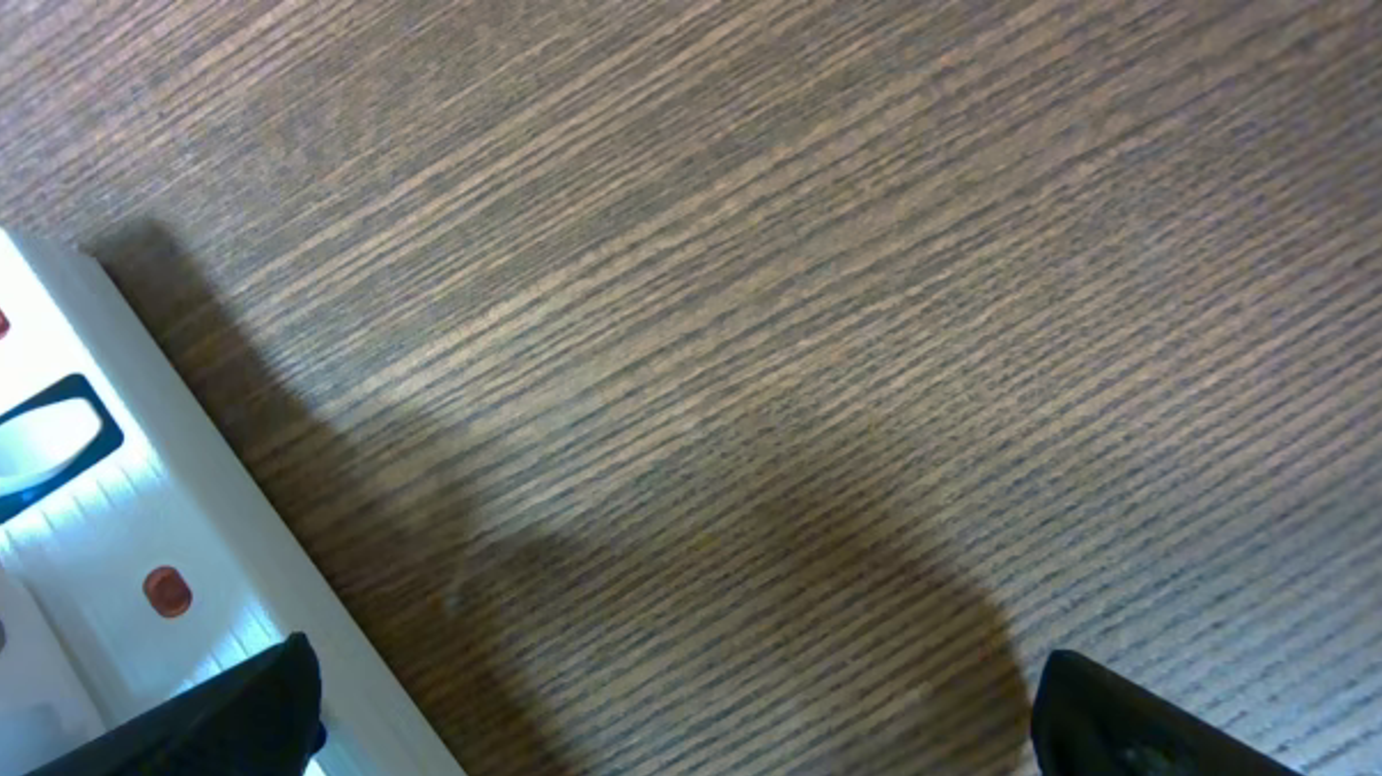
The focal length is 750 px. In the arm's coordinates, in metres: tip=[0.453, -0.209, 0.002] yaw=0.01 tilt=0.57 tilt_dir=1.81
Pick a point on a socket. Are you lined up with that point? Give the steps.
Socket: at (109, 517)
Going straight down, the gripper lands at: (691, 660)
Error right in the picture ~ -0.082 m
Error up in the picture ~ 0.020 m
Picture right, in the arm's axes = (cos(yaw), sin(yaw)) = (cos(0.01), sin(0.01)) = (1.000, 0.010)
Picture up, in the arm's axes = (-sin(yaw), cos(yaw)) = (-0.010, 1.000)
Move = error right * picture right + error up * picture up = -0.082 * (1.000, 0.010) + 0.020 * (-0.010, 1.000) = (-0.082, 0.019) m
Target = tip + move = (0.453, -0.209) + (-0.082, 0.019) = (0.371, -0.190) m
Distance to move = sqrt((-0.082)**2 + 0.019**2) = 0.084 m
Lined up (within 0.02 m)? 0.084 >= 0.02, so no
